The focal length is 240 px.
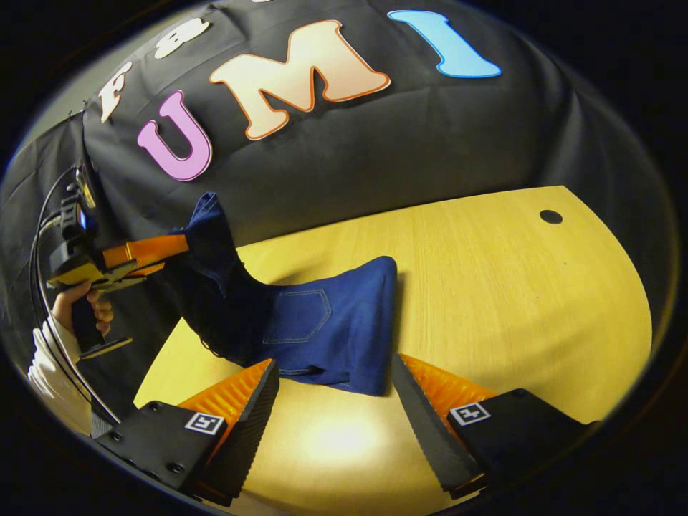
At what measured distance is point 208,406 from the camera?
0.238ft

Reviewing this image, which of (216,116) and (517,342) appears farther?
(216,116)

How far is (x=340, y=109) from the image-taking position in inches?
16.67

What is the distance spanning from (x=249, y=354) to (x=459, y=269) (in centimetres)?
41.6

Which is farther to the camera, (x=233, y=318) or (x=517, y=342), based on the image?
(x=233, y=318)

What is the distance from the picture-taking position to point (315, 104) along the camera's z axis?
1.378ft

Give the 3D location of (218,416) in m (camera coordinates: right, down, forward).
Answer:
(-0.051, 0.075, 0.062)

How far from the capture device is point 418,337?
0.301m

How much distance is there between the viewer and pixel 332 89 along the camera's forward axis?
1.269ft

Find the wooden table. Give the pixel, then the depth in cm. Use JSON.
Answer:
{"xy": [504, 287], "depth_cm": 29.4}

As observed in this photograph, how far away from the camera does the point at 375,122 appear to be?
437mm

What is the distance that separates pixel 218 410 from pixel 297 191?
2.044ft

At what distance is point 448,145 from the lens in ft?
1.434

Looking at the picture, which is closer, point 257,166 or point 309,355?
point 309,355

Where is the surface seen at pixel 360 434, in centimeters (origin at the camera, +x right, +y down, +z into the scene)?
(2.4, 25.0, 20.5)

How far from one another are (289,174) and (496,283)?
563mm

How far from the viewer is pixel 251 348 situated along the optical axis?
372mm

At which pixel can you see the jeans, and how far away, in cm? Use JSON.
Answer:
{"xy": [332, 330], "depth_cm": 31.6}

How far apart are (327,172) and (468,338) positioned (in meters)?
0.522
